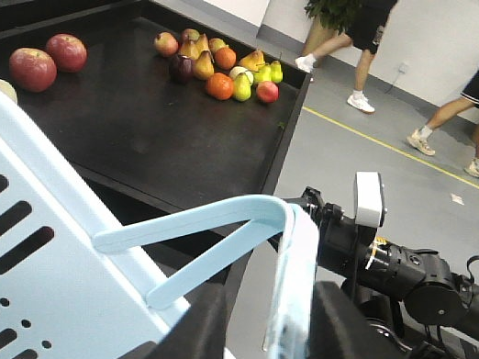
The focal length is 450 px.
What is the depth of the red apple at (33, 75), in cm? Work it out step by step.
Real size ≈ 9.6 cm
Endpoints: (33, 48), (33, 91)
Size in pixels = 91 − 48 = 43 px
Depth = focal length × real size ÷ size in pixels = 450 × 9.6 ÷ 43 = 100.5 cm
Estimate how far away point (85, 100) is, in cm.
110.9
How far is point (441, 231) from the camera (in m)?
3.366
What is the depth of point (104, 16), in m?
1.566
